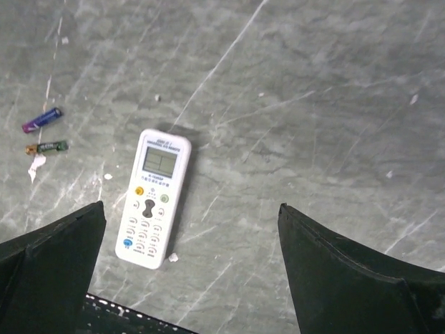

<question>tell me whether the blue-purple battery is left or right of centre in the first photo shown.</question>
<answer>left</answer>
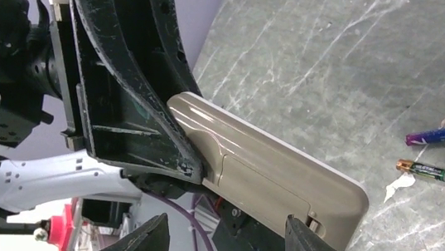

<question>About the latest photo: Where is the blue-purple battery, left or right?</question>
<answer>right</answer>
